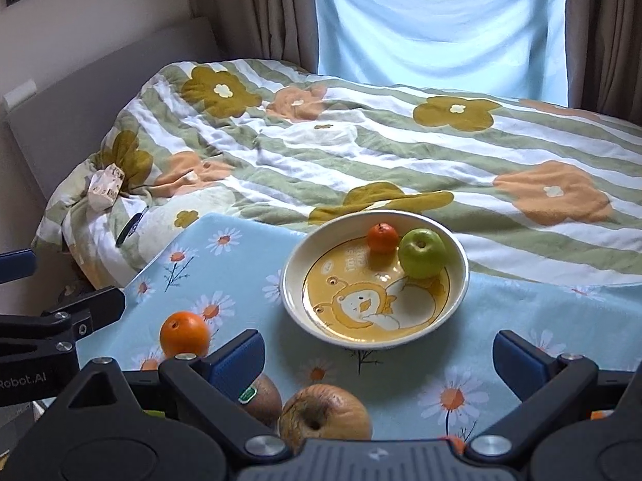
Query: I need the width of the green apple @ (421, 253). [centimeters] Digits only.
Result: 5.0
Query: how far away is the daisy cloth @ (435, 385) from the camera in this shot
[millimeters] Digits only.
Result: 328
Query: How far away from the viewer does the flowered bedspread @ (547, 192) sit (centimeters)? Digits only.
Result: 81.2
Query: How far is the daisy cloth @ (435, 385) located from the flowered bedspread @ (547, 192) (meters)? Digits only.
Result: 0.639
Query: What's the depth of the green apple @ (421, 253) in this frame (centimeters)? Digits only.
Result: 38.7
